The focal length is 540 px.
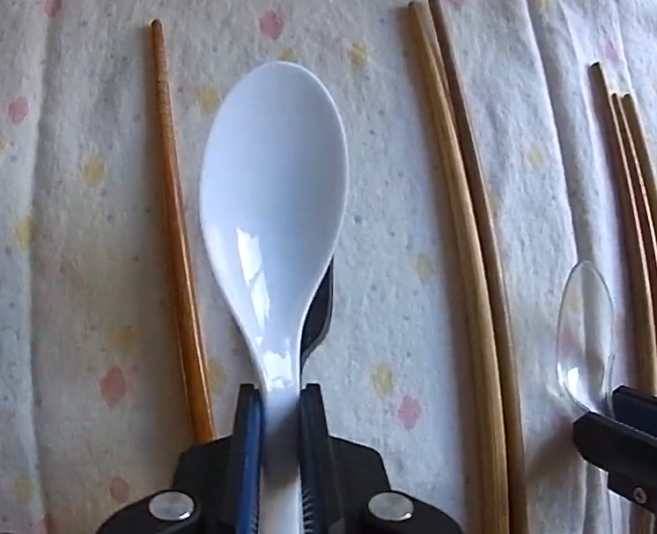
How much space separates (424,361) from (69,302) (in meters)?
0.11

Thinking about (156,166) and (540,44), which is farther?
(540,44)

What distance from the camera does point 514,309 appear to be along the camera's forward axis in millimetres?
170

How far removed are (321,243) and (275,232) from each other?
1.1cm

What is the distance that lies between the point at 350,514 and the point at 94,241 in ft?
0.35

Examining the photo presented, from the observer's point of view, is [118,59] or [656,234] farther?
[656,234]

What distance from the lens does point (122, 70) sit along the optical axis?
0.507 feet

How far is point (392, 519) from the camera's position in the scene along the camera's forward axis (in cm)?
7.5

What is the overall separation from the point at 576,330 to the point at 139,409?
0.14m

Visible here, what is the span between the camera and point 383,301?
161mm

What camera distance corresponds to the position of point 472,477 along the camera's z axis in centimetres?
15.9

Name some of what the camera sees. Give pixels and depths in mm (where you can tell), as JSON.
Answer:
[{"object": "white spoon", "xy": [272, 183], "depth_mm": 117}, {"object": "single reddish chopstick", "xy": [176, 218], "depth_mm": 150}, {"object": "clear spoon", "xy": [586, 326]}]

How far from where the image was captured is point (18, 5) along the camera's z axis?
14.9cm

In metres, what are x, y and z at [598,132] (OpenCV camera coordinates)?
(0.106, -0.051, 0.188)

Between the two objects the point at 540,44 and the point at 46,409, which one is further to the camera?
the point at 540,44

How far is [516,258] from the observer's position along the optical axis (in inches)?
6.81

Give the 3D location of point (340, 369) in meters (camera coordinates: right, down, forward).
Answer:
(0.004, 0.030, 0.155)

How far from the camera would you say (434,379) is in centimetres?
16.1
